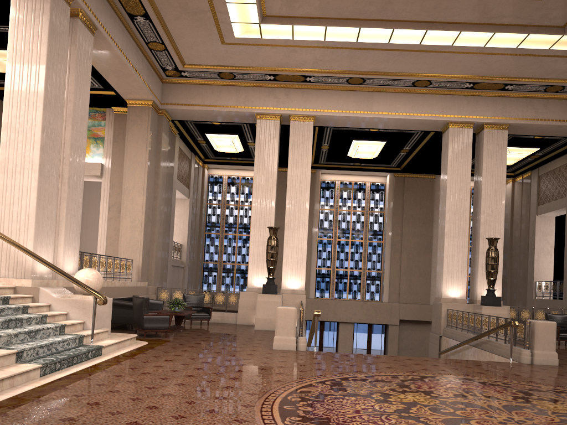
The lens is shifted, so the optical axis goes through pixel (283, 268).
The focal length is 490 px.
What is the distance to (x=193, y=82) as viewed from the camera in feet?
48.2

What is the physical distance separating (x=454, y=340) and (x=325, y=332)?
28.8 ft

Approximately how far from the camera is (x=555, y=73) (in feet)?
43.1

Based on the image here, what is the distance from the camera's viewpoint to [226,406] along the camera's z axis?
4.83 m

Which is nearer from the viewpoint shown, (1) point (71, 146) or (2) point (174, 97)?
(1) point (71, 146)

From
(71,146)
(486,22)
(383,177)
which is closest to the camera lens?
(71,146)

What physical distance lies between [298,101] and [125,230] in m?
6.35

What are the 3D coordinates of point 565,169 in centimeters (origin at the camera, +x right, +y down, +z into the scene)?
(1000, -351, 1733)

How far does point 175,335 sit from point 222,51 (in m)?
7.60

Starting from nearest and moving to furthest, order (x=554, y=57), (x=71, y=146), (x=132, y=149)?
(x=71, y=146) < (x=554, y=57) < (x=132, y=149)

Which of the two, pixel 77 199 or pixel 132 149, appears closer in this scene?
pixel 77 199

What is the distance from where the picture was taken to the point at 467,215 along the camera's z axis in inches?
570

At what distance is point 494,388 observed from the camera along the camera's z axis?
6571mm

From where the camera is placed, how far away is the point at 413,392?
6.03 metres

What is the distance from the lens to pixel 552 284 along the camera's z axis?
749 inches

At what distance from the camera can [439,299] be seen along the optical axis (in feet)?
47.8

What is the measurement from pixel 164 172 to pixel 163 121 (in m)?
1.54

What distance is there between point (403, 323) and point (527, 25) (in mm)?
12964

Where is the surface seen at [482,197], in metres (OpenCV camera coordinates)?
(5.90, -2.10, 14.49)

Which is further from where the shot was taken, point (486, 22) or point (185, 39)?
point (185, 39)

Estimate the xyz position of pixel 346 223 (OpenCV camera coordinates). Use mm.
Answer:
(2852, -2008, 21944)

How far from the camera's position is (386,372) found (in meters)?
7.34

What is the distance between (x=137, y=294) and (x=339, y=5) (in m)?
8.89
